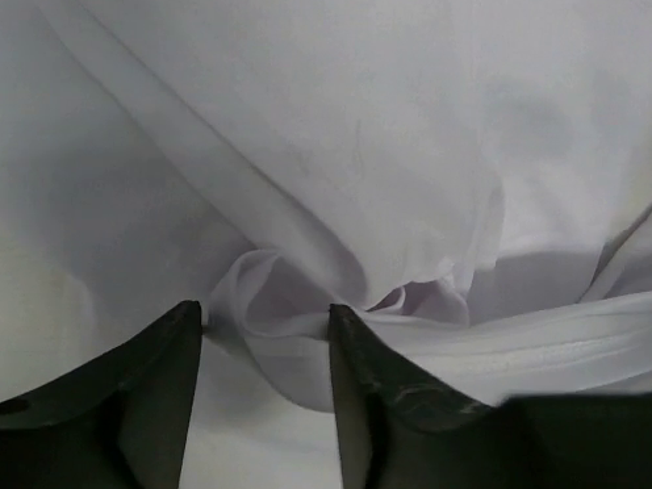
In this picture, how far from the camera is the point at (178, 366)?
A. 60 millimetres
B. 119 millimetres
B
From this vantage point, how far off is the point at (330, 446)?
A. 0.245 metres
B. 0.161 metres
A
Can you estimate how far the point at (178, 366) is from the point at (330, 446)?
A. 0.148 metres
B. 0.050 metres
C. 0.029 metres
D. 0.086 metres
A
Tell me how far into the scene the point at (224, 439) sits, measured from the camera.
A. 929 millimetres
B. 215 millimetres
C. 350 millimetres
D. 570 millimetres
B
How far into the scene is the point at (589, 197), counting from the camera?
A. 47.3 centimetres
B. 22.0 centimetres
B
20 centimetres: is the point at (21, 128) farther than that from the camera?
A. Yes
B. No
B
